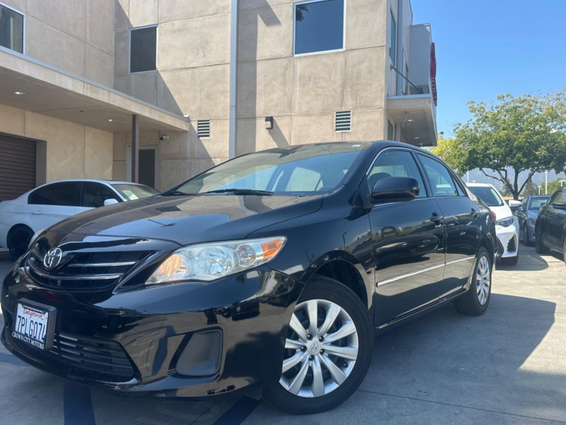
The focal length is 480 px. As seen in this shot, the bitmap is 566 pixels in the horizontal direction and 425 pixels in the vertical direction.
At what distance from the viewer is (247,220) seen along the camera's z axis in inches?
97.9

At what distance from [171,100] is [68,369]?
41.1ft

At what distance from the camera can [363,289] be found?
2.98 meters

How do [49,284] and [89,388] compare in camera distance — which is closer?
[49,284]

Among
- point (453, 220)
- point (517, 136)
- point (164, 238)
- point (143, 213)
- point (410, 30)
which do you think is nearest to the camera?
point (164, 238)

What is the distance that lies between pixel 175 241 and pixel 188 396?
72 centimetres

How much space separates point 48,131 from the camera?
11.7 metres

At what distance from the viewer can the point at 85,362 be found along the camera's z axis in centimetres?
227

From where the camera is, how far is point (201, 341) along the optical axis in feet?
7.16

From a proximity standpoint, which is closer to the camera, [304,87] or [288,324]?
[288,324]

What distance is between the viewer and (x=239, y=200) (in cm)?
302

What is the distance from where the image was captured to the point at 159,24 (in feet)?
46.2

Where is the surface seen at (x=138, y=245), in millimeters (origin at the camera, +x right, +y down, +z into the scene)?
(-702, 159, 2343)

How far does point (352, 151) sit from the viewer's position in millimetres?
3579

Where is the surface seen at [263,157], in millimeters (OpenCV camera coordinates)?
(-161, -459, 4068)

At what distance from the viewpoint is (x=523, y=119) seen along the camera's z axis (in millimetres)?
28012

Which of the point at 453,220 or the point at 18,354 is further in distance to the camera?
the point at 453,220

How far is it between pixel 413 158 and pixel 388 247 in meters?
1.27

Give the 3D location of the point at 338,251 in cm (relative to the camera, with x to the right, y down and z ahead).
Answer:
(32, 22, 276)

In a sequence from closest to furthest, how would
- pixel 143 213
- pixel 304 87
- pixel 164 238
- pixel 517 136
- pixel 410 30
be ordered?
pixel 164 238
pixel 143 213
pixel 304 87
pixel 410 30
pixel 517 136

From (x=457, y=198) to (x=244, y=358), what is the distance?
3.00 metres

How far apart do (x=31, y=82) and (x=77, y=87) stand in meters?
0.81

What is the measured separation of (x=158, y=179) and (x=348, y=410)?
1218cm
